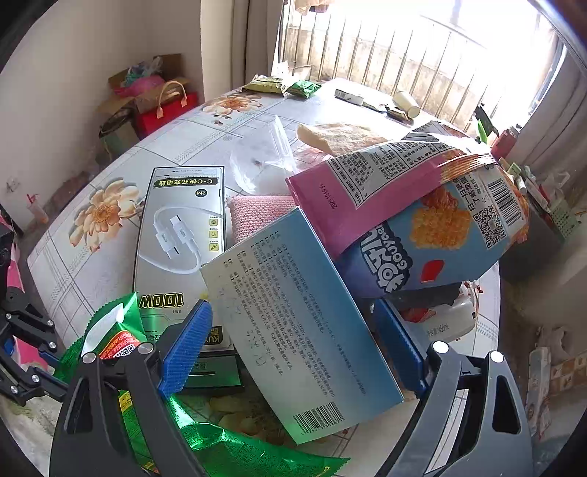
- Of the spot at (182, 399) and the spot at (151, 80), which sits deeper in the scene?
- the spot at (151, 80)
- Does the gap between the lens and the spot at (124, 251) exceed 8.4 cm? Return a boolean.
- true
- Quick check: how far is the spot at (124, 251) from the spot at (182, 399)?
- 15.4 cm
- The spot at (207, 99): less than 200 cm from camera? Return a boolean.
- true
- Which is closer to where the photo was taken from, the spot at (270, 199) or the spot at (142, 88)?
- the spot at (270, 199)
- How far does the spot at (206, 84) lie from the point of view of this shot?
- 88.3 cm
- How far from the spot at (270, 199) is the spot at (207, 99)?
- 112.7 cm
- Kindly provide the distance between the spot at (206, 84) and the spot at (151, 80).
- 29.7 cm
